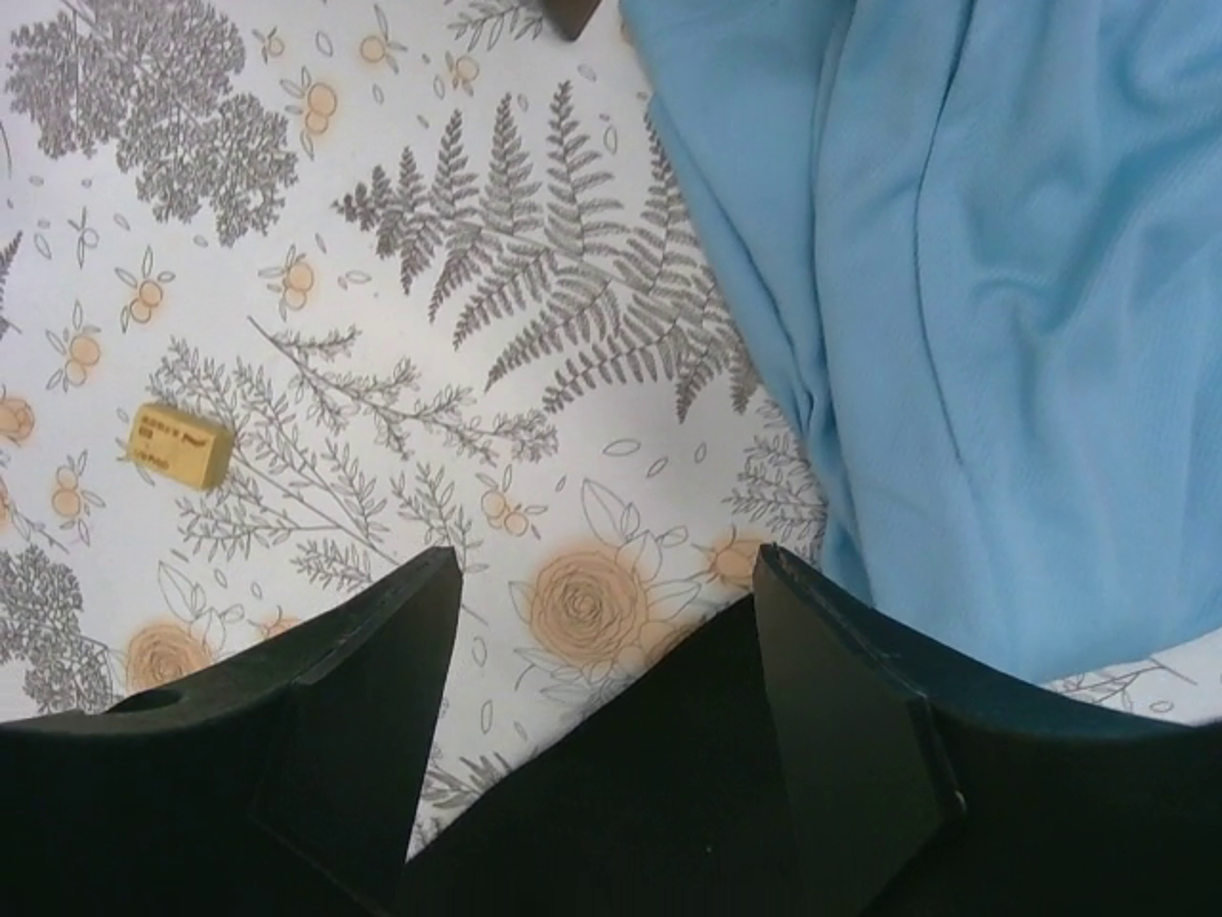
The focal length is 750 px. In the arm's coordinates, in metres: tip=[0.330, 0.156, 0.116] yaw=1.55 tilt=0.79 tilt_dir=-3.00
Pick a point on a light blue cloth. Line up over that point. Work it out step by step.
Light blue cloth: pixel (957, 199)
Where the gripper would land: (660, 493)
Gap right in the image ~ 0.083 m
Gap up in the image ~ 0.086 m
Image right, in the arm's axes = (cos(yaw), sin(yaw)) = (cos(1.55), sin(1.55)) = (0.021, 1.000)
Image up, in the arm's axes = (-sin(yaw), cos(yaw)) = (-1.000, 0.021)
Move = gap right * image right + gap up * image up = 0.083 * (0.021, 1.000) + 0.086 * (-1.000, 0.021) = (-0.084, 0.085) m
Target = tip + move = (0.330, 0.156) + (-0.084, 0.085) = (0.246, 0.241) m
Distance to move = sqrt((-0.084)**2 + 0.085**2) = 0.120 m
Lined up to begin with (within 0.02 m)? 0.120 >= 0.02, so no
